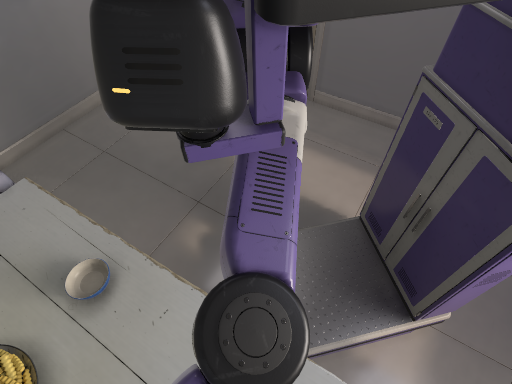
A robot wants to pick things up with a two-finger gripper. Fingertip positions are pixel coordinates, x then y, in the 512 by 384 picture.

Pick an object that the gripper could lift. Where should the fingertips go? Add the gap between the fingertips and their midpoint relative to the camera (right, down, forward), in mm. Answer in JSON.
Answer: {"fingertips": [[74, 305], [118, 276]], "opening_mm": 90, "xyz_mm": [-317, 197, 612]}

